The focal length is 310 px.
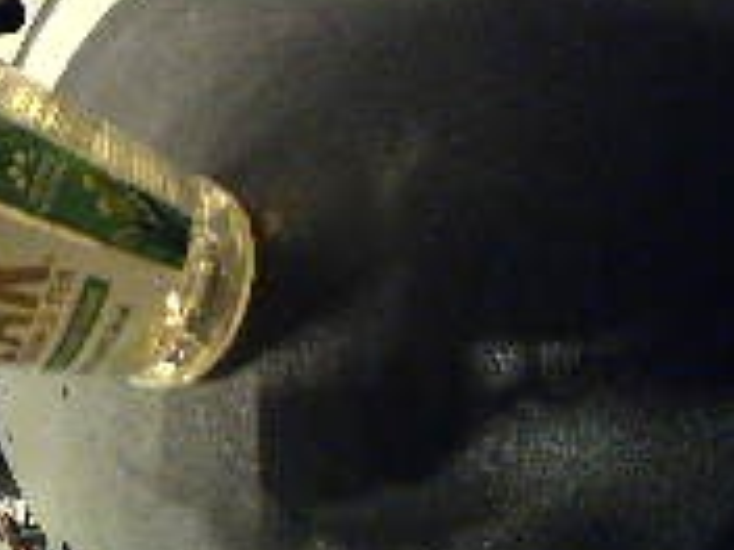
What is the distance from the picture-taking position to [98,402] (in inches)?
4.90

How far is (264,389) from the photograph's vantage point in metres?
0.10

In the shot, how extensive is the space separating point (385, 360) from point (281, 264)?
4.5 cm

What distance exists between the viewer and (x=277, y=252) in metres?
0.10

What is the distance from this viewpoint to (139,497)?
0.10 meters

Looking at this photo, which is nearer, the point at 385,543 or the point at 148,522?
the point at 385,543

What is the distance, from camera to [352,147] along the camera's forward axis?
101 mm

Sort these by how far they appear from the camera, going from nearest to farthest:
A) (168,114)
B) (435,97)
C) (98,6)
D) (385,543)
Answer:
(385,543) < (435,97) < (168,114) < (98,6)

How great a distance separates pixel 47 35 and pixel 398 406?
40.72 inches

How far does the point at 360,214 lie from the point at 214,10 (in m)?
0.20

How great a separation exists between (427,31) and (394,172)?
0.06 m

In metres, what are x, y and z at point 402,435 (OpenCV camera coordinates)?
(0.011, 0.042, 0.081)

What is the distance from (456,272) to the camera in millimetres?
86

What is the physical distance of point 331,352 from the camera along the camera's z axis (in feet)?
0.30

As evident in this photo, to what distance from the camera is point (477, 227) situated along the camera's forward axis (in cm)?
8.5

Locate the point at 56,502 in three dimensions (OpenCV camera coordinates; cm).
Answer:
(-21.3, 17.4, 12.8)

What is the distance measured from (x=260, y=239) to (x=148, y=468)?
114 mm

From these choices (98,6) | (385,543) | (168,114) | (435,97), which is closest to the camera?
(385,543)

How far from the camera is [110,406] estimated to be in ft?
0.40

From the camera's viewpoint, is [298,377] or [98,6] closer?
[298,377]

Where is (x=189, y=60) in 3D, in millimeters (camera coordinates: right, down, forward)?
(-104, -134, 152)

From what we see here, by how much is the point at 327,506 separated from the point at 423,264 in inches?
2.95

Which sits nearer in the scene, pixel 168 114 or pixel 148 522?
pixel 148 522
